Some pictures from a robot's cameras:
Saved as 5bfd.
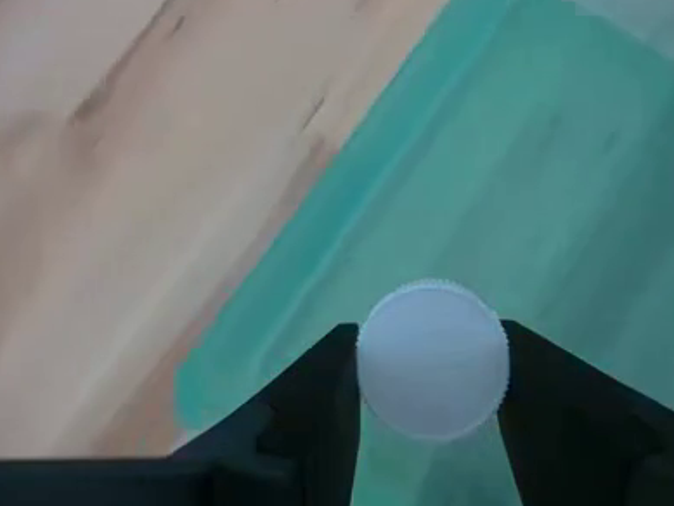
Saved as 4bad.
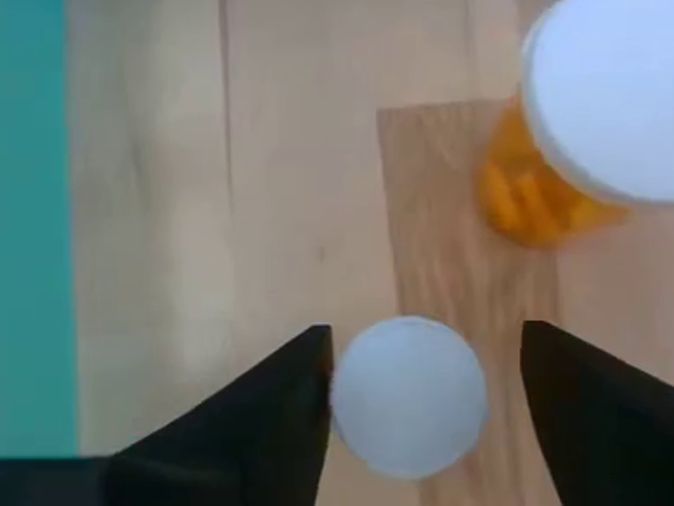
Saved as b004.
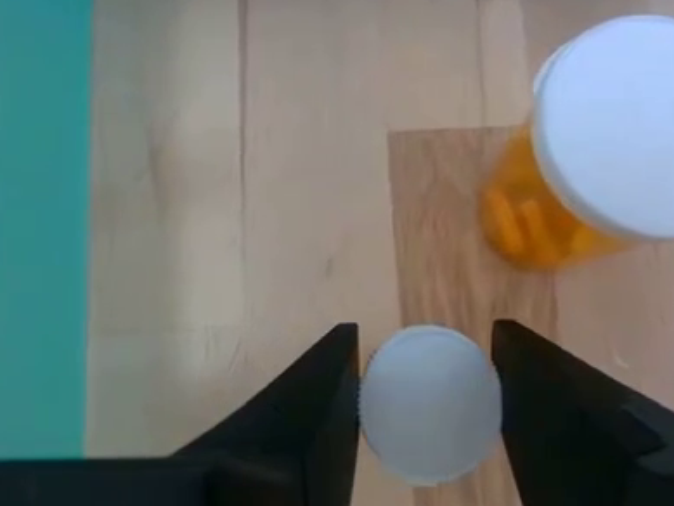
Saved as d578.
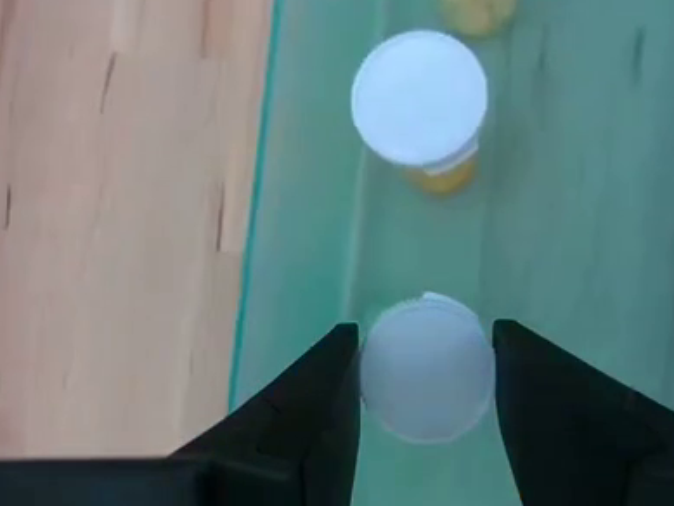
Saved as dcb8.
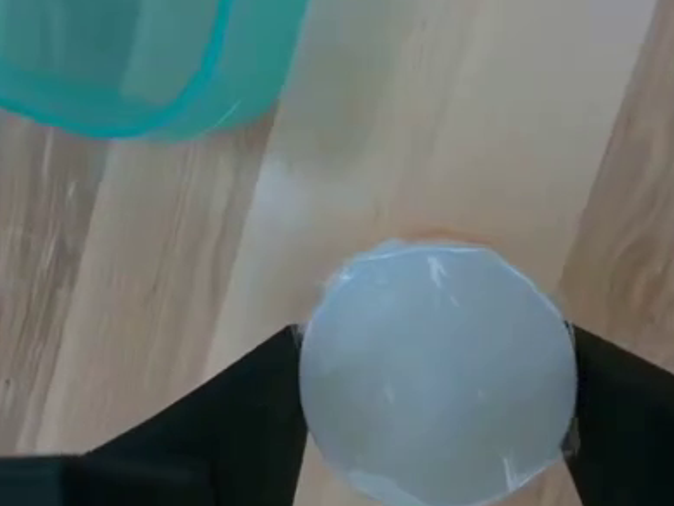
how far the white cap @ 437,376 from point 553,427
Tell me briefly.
I get 20 millimetres.
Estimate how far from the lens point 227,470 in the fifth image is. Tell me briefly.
About 65 millimetres.
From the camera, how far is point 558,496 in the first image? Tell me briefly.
Maybe 73 millimetres.
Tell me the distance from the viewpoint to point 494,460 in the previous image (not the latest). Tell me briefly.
About 162 millimetres.
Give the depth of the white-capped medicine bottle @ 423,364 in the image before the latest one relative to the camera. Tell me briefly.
That's 104 millimetres.
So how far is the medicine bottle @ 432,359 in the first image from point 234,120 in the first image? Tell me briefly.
Roughly 200 millimetres.
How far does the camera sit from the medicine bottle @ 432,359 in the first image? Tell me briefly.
Approximately 90 millimetres.
